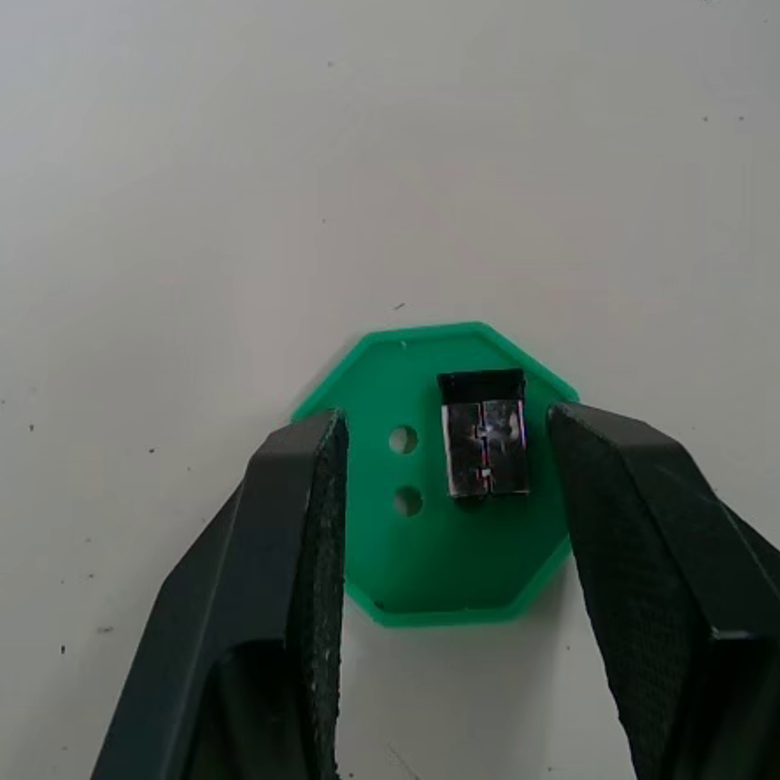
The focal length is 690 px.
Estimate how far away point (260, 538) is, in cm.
6.7
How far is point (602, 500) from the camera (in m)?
0.079
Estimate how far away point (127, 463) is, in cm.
12.5
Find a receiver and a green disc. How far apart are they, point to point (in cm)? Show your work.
Receiver: at (488, 439), depth: about 10.8 cm
Green disc: at (411, 544), depth: about 10.6 cm
Gap in the image plane: about 2.0 cm
Depth gap = 10.8 - 10.6 = 0.2 cm
Distance = sqrt(gap in the image plane^2 + depth gap^2) = sqrt(2.0^2 + 0.2^2) = 2.0 cm
